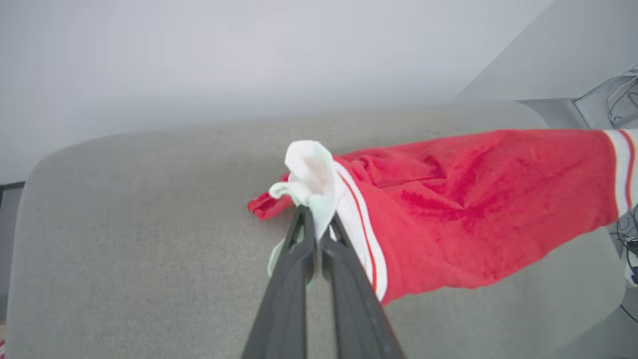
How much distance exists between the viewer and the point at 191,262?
331 mm

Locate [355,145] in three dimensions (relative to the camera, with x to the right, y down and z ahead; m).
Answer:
(0.072, -0.055, 0.469)

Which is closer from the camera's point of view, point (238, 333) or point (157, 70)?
point (238, 333)

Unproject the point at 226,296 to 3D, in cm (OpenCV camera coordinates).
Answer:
(-12.1, 16.2, 32.1)

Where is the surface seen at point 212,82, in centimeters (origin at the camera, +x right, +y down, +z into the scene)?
(-21.1, -18.4, 48.6)

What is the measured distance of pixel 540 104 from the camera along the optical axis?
2.727ft

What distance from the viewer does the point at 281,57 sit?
45.6 cm

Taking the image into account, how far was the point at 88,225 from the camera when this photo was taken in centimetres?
33.4

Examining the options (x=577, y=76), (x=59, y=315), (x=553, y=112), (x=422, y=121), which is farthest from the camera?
(x=553, y=112)

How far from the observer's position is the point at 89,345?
0.916ft

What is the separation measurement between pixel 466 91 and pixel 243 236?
65.0 centimetres

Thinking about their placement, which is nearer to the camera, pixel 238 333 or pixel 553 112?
pixel 238 333

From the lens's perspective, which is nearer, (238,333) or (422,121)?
(238,333)

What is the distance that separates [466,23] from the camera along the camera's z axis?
442 mm

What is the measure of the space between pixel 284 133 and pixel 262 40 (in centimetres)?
16.4

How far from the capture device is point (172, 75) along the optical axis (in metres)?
0.45

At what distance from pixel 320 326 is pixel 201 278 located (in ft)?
0.57

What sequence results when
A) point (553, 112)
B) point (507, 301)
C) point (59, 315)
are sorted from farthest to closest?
1. point (553, 112)
2. point (507, 301)
3. point (59, 315)

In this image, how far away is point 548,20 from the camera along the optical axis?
1.494ft

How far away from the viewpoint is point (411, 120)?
1.660 feet

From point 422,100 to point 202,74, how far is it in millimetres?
527

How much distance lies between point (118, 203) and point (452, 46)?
66.1cm

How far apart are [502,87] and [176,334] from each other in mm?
868
